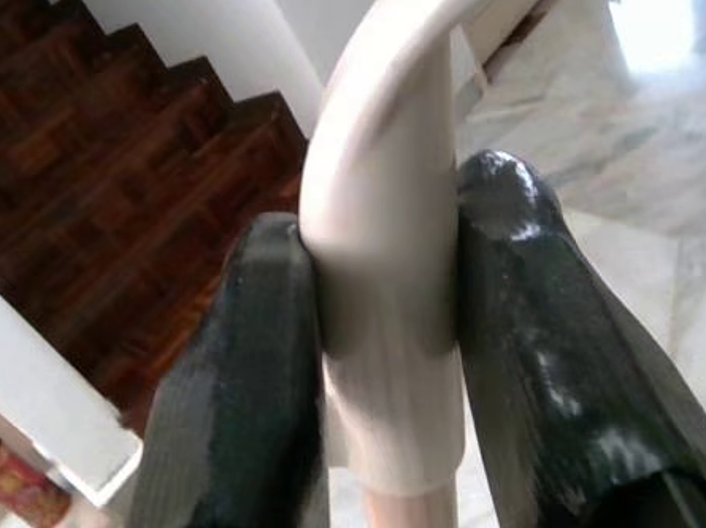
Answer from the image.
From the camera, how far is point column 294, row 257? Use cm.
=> 8.0 centimetres
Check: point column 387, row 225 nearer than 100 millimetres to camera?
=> Yes
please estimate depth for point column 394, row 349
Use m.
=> 0.090 metres
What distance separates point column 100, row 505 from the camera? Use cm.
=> 127.8 centimetres
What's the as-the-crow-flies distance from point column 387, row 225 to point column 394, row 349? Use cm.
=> 2.1 centimetres
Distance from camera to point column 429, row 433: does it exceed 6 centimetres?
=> Yes
